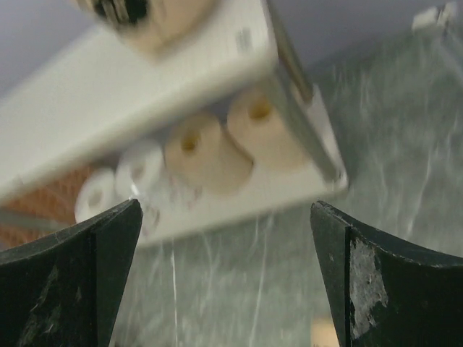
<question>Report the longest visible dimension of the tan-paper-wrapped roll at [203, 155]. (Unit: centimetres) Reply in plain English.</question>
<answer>The real-world length of the tan-paper-wrapped roll at [203, 155] comes to approximately 15 centimetres.</answer>
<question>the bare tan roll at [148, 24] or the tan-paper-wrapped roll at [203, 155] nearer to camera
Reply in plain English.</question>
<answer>Looking at the bare tan roll at [148, 24] and the tan-paper-wrapped roll at [203, 155], the camera sits closer to the bare tan roll.</answer>
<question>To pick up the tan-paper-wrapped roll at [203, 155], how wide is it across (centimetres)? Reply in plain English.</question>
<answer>The estimated width of the tan-paper-wrapped roll at [203, 155] is 10 centimetres.</answer>
